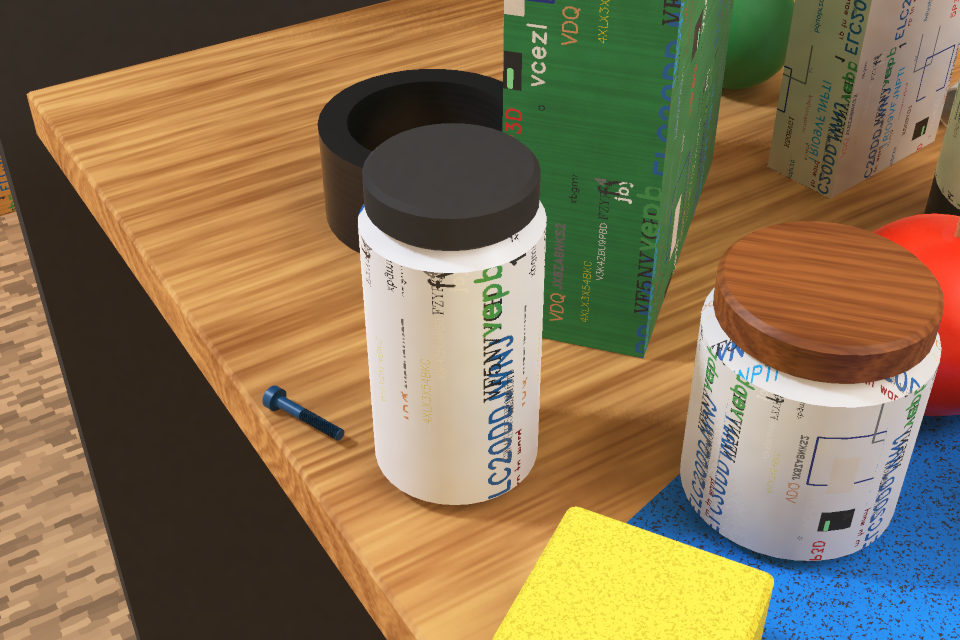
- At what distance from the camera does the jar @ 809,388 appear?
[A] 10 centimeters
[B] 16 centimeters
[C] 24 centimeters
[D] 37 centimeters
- [D]
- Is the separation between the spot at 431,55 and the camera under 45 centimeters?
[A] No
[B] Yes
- [A]
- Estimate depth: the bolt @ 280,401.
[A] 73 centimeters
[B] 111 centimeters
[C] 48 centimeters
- [C]
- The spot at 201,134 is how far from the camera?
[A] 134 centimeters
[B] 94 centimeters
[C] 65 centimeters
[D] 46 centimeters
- [C]
